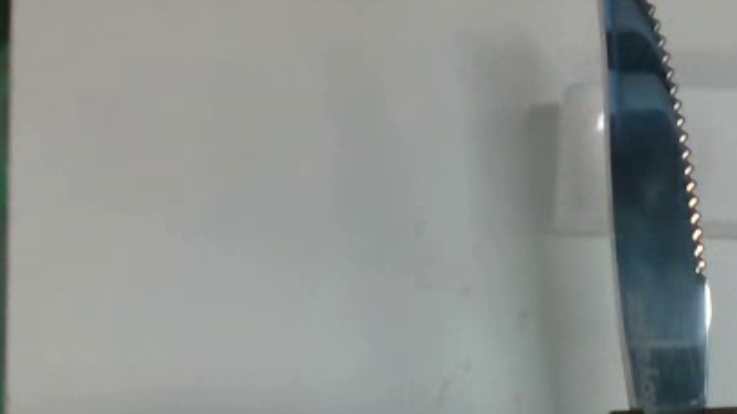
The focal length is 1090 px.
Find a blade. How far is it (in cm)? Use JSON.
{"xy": [658, 251], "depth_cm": 19.3}
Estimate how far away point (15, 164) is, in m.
0.284
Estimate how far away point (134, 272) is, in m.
0.276
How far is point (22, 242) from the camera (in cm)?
28.1
